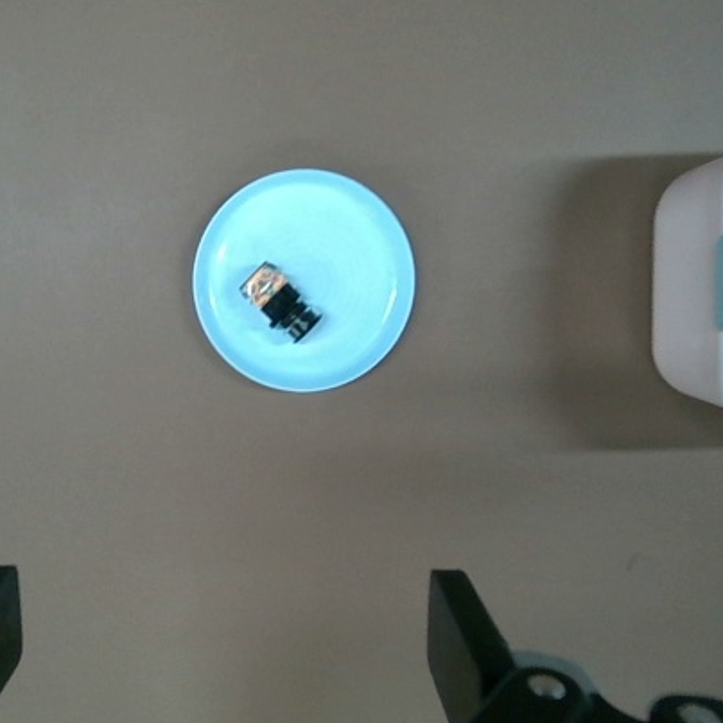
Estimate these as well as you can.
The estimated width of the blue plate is 185 mm.
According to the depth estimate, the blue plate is 595 mm from the camera.
